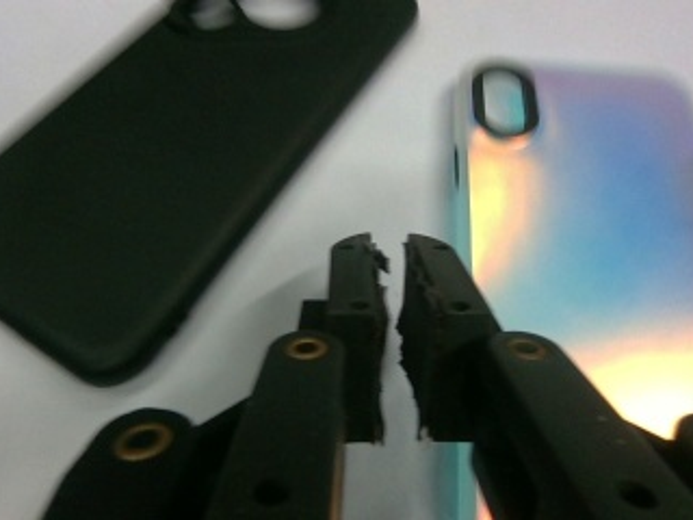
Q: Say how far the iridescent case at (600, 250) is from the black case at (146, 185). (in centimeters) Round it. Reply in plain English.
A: The real-world distance between the iridescent case at (600, 250) and the black case at (146, 185) is approximately 13 cm.
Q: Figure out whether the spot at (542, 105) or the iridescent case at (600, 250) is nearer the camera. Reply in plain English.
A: Looking at the iridescent case at (600, 250) and the spot at (542, 105), the camera sits closer to the iridescent case at (600, 250).
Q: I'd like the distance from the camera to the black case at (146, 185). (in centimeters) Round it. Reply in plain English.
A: In camera coordinates, the black case at (146, 185) has a depth of 13 cm.
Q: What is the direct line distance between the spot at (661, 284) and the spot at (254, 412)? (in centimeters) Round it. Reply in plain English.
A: Measured in 3D, the distance from the spot at (661, 284) to the spot at (254, 412) is 12 cm.
